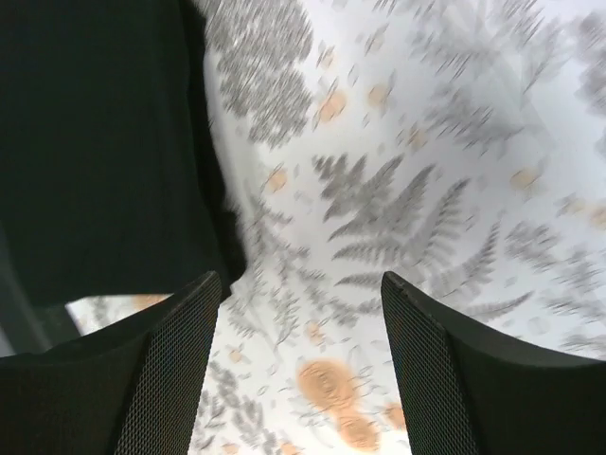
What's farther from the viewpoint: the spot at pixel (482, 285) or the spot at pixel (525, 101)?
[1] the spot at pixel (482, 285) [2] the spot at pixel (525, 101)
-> [1]
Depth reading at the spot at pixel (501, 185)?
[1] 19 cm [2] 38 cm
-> [1]
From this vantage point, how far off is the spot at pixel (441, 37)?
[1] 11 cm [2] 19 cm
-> [2]
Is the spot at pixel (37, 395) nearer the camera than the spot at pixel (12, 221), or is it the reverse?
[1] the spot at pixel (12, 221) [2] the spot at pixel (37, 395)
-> [2]
